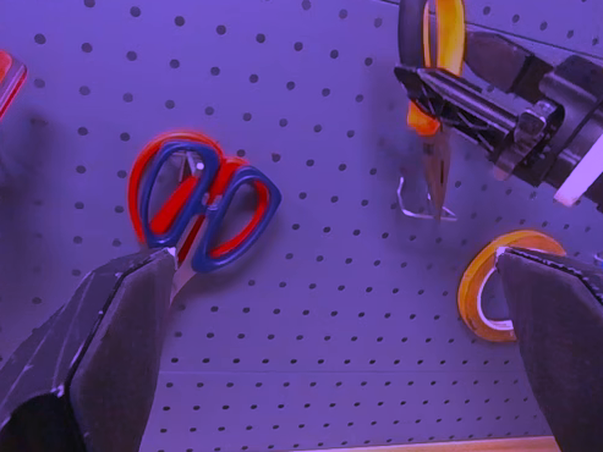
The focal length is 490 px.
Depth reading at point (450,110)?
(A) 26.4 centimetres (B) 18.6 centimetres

A

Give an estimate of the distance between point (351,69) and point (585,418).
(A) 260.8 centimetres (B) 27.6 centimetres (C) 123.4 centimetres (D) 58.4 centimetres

B

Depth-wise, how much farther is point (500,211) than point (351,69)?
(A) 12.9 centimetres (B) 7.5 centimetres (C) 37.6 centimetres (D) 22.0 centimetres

B

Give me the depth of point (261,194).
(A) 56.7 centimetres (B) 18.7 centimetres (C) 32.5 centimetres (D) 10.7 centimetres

C

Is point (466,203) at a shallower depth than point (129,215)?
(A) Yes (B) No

B

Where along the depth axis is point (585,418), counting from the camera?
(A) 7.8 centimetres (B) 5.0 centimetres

A

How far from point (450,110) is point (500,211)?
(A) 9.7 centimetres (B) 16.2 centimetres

B

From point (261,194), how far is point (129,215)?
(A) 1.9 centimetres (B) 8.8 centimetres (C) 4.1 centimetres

B

